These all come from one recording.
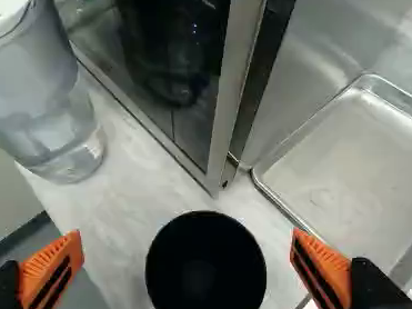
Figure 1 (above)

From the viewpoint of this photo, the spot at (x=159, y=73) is two hundred seventy-three millimetres away.
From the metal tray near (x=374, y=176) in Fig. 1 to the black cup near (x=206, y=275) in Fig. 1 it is three hundred one millimetres.
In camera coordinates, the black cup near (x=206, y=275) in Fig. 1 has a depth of three hundred thirty-one millimetres.
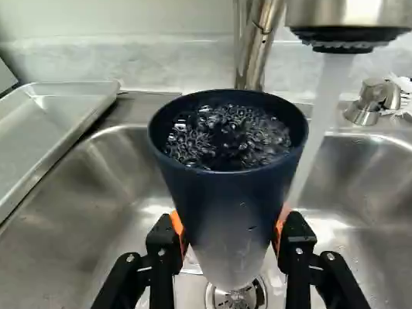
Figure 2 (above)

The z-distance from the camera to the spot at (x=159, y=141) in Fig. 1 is four hundred forty millimetres.
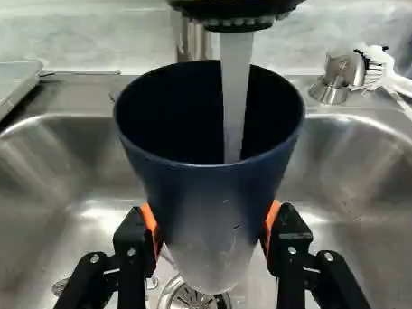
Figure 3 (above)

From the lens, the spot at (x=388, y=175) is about two hundred eighty millimetres away.
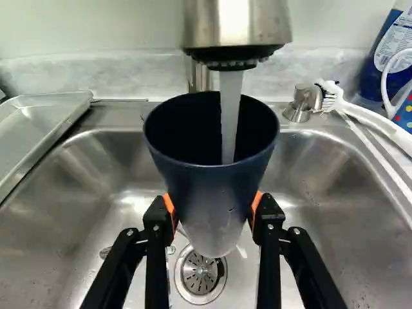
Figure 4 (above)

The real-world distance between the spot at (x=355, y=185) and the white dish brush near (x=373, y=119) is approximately one hundred forty millimetres.
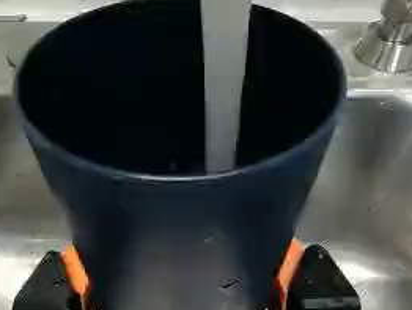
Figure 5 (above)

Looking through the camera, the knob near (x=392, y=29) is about three hundred fourteen millimetres away.
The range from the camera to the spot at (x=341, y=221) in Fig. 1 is three hundred eighty-four millimetres.
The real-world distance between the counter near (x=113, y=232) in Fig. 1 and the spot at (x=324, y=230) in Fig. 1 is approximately two hundred ninety-five millimetres.
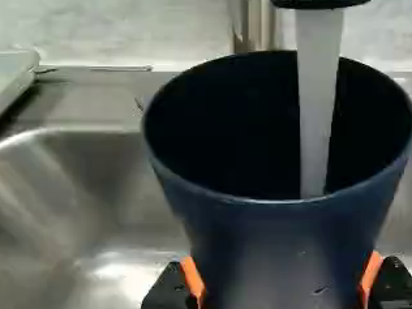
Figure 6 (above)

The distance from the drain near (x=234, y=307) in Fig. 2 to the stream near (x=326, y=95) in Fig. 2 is three hundred sixty-seven millimetres.
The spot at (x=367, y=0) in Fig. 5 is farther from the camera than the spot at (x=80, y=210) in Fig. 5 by three hundred five millimetres.
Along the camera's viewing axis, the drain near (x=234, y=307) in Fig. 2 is two hundred ninety-nine millimetres out.
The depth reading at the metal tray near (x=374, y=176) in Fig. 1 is four hundred twenty-five millimetres.
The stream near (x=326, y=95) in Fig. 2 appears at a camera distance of ninety millimetres.
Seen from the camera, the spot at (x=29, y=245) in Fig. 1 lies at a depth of one thousand one hundred twenty-one millimetres.
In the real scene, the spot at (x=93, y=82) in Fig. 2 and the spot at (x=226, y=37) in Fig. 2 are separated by two hundred seventy-five millimetres, point to point.
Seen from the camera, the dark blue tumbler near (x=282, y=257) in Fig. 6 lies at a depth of sixty-nine millimetres.
